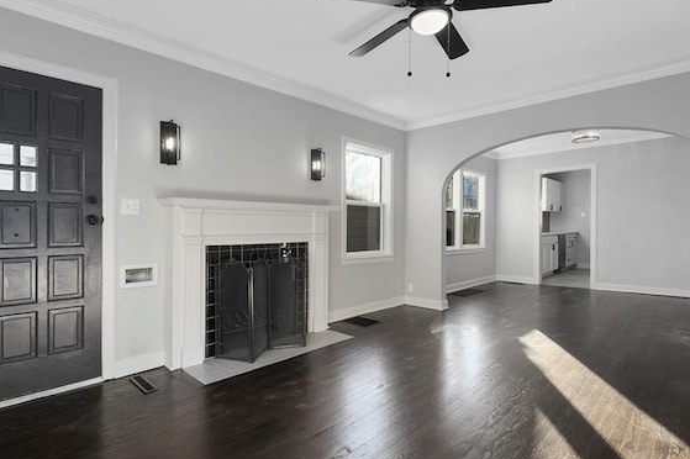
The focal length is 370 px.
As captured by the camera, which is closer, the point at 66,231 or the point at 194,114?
the point at 66,231

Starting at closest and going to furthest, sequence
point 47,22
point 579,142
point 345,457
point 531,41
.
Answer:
1. point 345,457
2. point 47,22
3. point 531,41
4. point 579,142

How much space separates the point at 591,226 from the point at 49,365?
27.1ft

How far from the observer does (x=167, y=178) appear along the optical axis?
123 inches

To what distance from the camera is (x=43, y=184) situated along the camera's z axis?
254 centimetres

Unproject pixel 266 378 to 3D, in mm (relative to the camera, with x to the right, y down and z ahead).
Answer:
(-631, 1182, 2891)

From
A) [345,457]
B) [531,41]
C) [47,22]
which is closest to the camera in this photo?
[345,457]

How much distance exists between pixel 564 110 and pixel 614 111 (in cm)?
46

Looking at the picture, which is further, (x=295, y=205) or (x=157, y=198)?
(x=295, y=205)

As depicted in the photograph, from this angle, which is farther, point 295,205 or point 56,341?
point 295,205

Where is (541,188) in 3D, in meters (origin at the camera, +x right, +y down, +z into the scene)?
(4.02, -0.85, 7.70)

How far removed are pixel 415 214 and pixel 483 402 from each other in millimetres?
3357

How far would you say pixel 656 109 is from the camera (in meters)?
3.71

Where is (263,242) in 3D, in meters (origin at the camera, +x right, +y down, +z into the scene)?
(-0.80, 0.13, 3.56)

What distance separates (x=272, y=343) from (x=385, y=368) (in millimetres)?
1158

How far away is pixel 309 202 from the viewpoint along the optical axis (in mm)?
4275

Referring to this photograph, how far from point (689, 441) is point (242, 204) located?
11.2 ft

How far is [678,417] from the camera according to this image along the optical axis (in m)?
2.38

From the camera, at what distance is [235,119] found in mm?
3588

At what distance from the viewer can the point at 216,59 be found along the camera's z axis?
11.2 ft

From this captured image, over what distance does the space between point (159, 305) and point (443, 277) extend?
373 centimetres

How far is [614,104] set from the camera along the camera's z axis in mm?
3927

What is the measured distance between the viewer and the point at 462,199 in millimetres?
7145
